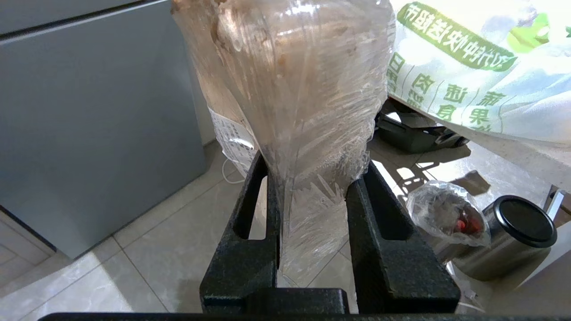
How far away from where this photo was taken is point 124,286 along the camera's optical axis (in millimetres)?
1004

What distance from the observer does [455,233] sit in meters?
0.898

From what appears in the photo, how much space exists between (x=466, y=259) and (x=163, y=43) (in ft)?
4.250

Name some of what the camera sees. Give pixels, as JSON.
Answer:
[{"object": "white printed label", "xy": [232, 138]}]

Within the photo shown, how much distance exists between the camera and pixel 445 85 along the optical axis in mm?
377

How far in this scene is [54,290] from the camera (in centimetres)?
98.0

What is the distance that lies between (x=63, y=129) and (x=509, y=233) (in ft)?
4.504

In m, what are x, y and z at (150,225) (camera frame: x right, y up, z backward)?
(-0.537, -0.265, -1.150)

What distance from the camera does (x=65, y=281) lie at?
0.996 m

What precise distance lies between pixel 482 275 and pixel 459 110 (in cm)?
102.0

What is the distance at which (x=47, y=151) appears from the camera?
0.754 m

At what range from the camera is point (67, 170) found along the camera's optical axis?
0.823m

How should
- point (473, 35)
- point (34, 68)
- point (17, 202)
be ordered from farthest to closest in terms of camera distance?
point (17, 202)
point (34, 68)
point (473, 35)

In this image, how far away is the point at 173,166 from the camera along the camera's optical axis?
113.5 cm

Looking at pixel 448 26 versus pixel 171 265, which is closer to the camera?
pixel 448 26

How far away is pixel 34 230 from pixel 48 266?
196 millimetres

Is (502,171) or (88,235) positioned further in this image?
(502,171)

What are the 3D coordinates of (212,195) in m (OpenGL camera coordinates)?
(-0.320, -0.162, -1.260)
